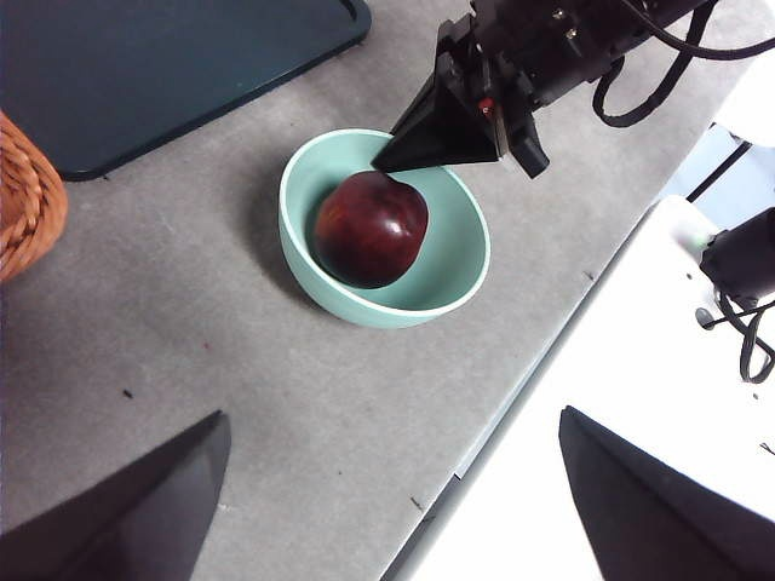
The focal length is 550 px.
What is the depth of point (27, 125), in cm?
29.3
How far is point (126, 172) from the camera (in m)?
0.31
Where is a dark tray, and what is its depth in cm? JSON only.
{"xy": [105, 79], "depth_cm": 32.1}
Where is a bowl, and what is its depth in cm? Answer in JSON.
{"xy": [448, 271], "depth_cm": 32.6}
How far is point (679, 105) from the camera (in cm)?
55.7
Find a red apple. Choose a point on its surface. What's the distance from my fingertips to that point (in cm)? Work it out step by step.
Where the fingertips would meet: pixel (401, 423), depth ≈ 12.3 cm
Red apple: pixel (372, 220), depth ≈ 28.6 cm
Ahead = object depth - fingertip depth = 28.6 - 12.3 = 16.3 cm
Right of the fingertips ≈ -1.4 cm
Down from the fingertips ≈ -6.6 cm
Total distance = sqrt(ahead^2 + right^2 + down^2) = sqrt(16.3^2 + (-1.4)^2 + (-6.6)^2) = 17.6 cm
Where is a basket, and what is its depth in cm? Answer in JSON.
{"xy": [33, 199], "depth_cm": 22.5}
